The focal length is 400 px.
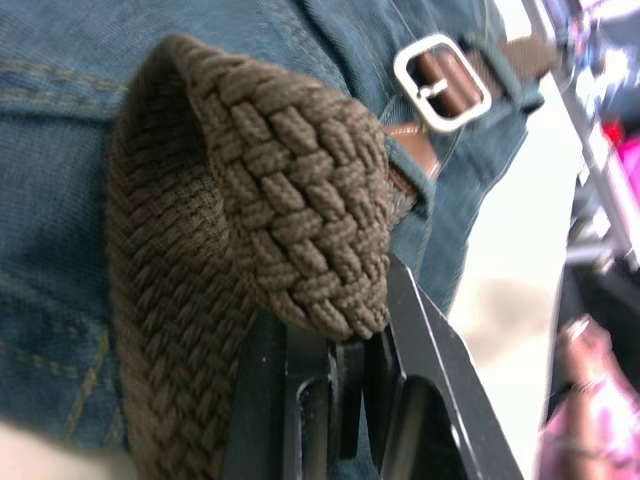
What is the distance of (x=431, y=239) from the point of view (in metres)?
0.165

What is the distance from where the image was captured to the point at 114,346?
7.8 cm

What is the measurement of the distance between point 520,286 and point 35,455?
0.763 ft

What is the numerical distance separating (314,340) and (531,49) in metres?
0.306

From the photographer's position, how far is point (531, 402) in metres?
0.202

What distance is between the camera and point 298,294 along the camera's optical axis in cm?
5.6

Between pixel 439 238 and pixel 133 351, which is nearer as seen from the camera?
pixel 133 351

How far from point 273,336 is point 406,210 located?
0.104 meters

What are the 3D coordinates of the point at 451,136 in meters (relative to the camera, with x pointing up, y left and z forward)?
(0.050, -0.066, 0.193)

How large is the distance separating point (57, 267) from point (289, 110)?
0.188 ft

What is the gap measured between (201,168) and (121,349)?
0.136ft

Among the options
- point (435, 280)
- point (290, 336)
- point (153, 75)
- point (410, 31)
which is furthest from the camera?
point (410, 31)

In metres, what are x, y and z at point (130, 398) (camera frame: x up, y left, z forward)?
(-0.031, 0.036, 0.075)

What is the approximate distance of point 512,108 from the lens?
0.246 meters

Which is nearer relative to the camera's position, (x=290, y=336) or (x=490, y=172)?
(x=290, y=336)

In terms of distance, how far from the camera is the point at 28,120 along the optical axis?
0.078 m

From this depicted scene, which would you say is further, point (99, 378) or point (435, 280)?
point (435, 280)

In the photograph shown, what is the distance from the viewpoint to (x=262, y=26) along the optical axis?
13.5 centimetres

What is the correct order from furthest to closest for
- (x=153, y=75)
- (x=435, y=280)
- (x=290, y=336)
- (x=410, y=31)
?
(x=410, y=31)
(x=435, y=280)
(x=153, y=75)
(x=290, y=336)

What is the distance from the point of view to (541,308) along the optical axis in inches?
9.48

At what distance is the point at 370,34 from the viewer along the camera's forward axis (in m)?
0.175

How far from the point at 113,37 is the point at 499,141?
210mm

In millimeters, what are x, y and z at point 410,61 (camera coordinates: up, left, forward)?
(83, -44, 184)
